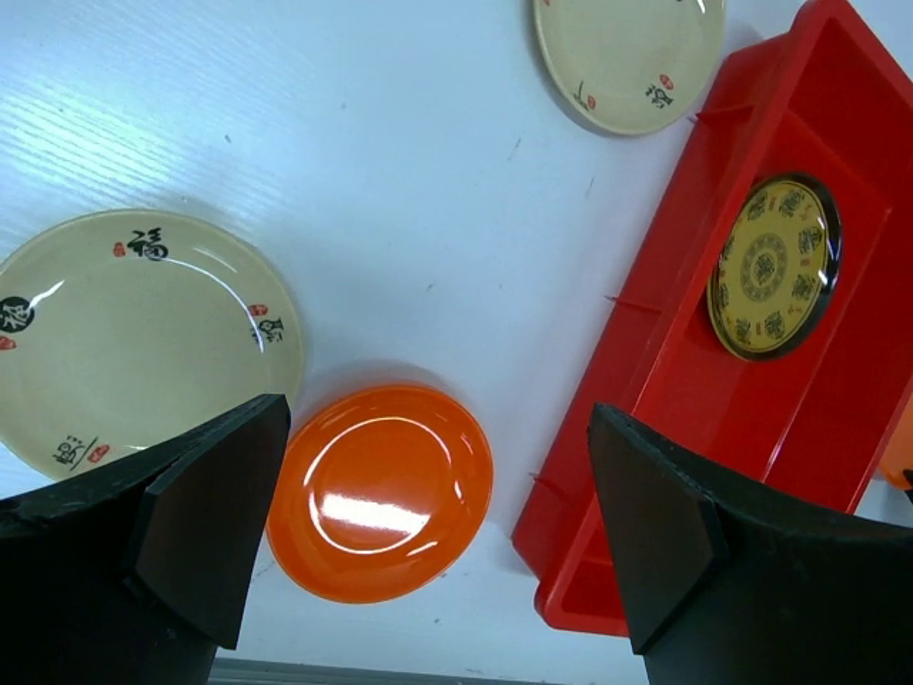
* **axial distance tip to the orange plate at (381, 498):** 7.5 centimeters
* **the orange plate at (381, 498) lateral position vs fingertips:** left: 4.4 centimeters
* **the cream plate at (632, 63) left-right relation to gripper:** right
* **the cream plate at (632, 63) z-depth:** 37.3 centimeters
